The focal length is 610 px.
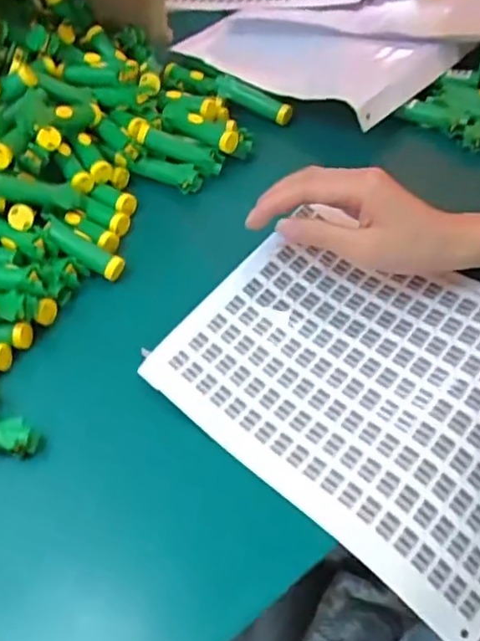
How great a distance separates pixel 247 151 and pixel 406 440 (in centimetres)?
29.5

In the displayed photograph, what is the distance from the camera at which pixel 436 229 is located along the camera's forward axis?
0.41 meters

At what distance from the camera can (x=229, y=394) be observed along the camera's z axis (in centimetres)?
41.3

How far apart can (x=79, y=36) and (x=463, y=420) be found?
514mm

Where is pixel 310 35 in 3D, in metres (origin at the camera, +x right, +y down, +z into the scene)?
(0.072, -0.291, 0.604)

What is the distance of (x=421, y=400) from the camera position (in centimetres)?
39.8

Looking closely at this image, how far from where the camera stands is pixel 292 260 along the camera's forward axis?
46.6 cm

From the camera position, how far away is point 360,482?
374 millimetres

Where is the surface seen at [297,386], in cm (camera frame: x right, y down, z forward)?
(3.8, 4.4, 41.5)

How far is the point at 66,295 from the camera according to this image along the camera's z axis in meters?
0.47

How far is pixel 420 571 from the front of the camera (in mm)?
357

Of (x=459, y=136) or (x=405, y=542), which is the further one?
(x=459, y=136)

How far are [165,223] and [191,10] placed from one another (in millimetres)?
371

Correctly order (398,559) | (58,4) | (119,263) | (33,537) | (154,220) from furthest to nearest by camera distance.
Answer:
(58,4) → (154,220) → (119,263) → (33,537) → (398,559)

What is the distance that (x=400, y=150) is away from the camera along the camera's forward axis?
1.744ft

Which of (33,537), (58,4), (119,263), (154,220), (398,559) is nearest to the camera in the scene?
(398,559)

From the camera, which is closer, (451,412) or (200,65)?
(451,412)

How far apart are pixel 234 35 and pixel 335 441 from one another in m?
0.46

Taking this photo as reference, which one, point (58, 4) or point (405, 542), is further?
point (58, 4)

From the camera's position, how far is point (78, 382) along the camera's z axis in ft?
1.51

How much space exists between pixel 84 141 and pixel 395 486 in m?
0.39

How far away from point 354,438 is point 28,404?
23.4 cm

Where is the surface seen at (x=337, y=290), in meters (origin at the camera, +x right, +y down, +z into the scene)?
(0.072, -0.022, 0.454)
